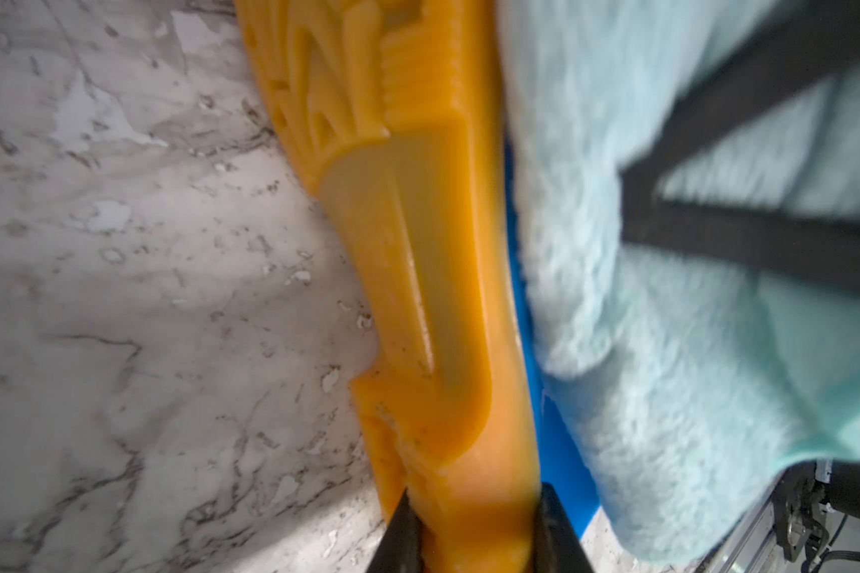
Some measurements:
How far are the fingers' ends from the cloth at 661,364?
A) 6.2 cm
B) 11.1 cm
Answer:
A)
